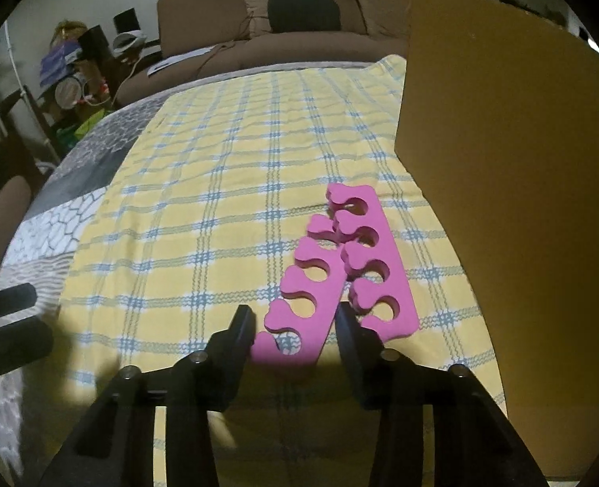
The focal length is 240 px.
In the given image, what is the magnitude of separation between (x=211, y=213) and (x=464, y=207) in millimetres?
171

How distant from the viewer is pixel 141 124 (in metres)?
0.317

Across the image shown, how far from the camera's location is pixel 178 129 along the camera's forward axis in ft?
0.878

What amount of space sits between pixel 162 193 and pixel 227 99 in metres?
0.216

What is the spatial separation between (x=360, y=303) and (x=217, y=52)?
108.7 cm

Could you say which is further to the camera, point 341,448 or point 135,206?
point 135,206

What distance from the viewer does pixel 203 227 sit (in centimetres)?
16.1

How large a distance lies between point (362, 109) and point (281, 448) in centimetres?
31.6

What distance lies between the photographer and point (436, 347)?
10.5 centimetres

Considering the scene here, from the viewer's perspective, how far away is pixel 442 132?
127 mm

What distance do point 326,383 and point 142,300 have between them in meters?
0.121

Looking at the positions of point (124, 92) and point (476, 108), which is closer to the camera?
point (476, 108)

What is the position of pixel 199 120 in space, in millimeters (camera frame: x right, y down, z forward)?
(-131, -163, 275)

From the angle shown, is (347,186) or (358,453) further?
(347,186)

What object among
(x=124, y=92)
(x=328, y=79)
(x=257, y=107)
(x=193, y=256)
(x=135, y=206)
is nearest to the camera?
(x=193, y=256)

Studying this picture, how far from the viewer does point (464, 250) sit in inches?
5.09

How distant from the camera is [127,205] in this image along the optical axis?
0.596 ft

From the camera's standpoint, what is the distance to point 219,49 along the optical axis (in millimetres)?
747

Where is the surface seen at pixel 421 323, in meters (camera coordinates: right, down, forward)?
(0.066, 0.043, 0.114)

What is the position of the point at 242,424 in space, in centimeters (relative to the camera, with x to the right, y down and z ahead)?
(-2.6, 8.5, 8.9)

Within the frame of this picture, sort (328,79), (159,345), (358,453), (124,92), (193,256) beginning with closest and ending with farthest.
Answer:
(358,453), (159,345), (193,256), (328,79), (124,92)

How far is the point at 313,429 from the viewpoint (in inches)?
3.44

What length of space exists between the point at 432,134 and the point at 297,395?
17.8 centimetres
